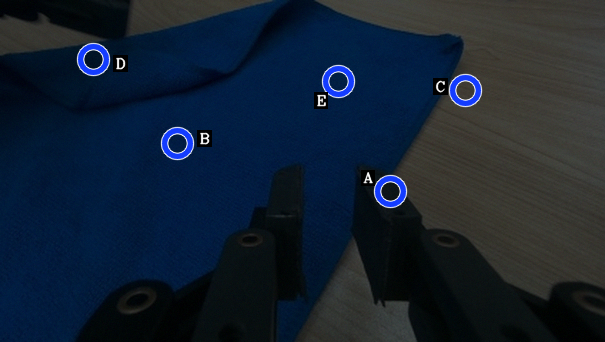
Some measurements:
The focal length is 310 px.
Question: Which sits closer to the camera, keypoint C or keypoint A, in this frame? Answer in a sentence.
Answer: Pretty sure it's keypoint A.

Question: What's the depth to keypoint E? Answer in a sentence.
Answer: I'd say 8.0 in.

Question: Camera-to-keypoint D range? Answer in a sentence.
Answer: The camera is 8.9 in from keypoint D.

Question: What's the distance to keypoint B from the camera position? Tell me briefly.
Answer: Somewhere near 7.4 in.

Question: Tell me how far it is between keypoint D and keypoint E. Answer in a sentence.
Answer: It comes to 7.1 in.

